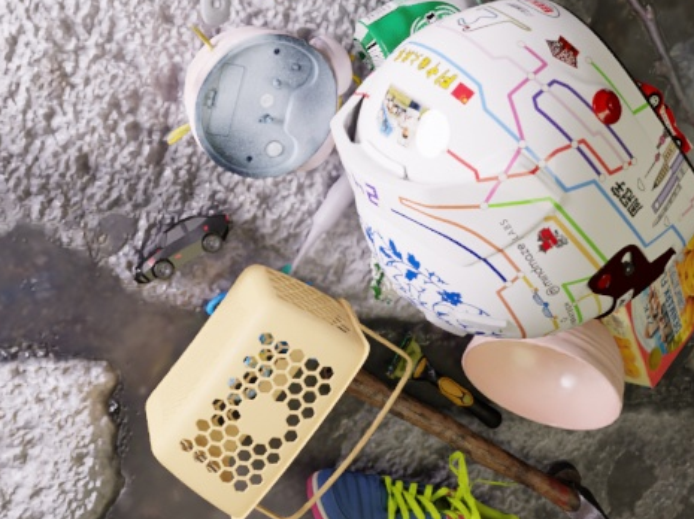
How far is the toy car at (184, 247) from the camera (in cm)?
110.3
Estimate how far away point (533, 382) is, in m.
1.21
